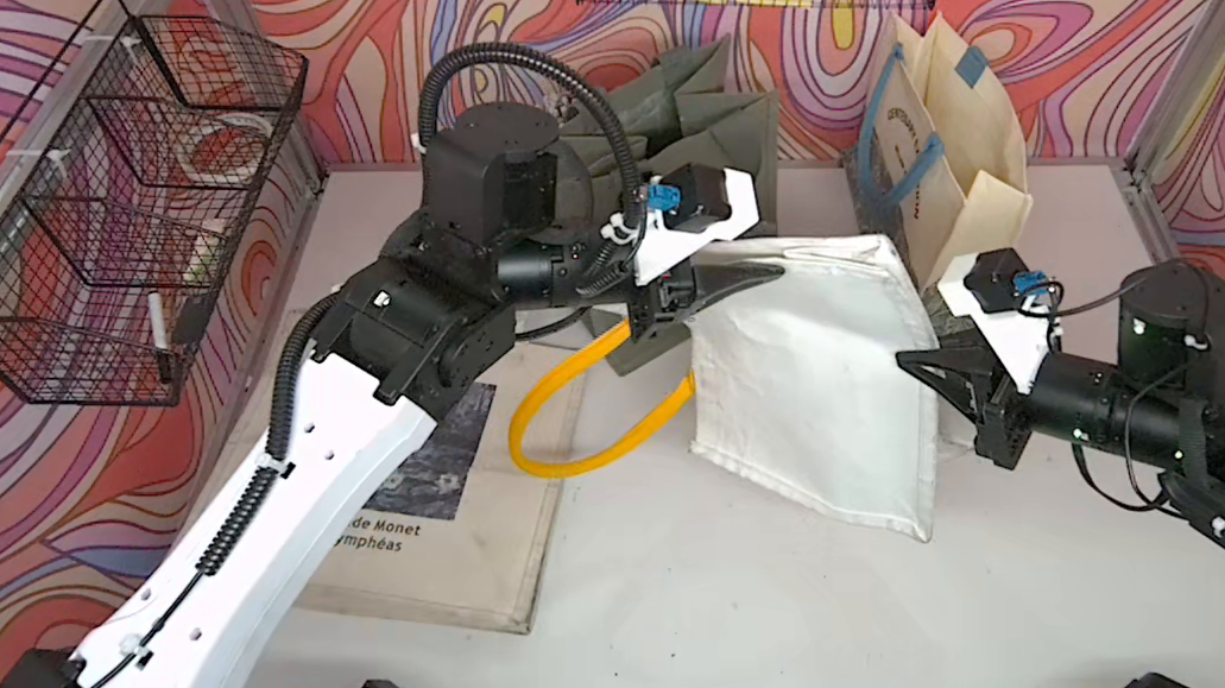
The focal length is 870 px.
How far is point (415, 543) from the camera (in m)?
0.866
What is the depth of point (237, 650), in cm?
38.7
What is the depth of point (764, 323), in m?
0.710
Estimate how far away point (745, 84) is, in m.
1.179
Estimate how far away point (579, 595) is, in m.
0.857
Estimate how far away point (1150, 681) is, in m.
0.690
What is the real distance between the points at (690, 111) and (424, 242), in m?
0.479
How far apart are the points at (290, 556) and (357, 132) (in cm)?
90.8
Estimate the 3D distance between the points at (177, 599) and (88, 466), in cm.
54.4
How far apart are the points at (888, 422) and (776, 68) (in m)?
0.610
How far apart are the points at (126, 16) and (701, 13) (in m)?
0.618
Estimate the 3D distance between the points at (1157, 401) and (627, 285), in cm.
31.6
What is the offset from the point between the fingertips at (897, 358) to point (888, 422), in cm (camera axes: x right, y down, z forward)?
0.0, 5.4, 3.0
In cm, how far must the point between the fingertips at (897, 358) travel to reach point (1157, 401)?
18.9
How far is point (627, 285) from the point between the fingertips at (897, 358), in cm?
23.8
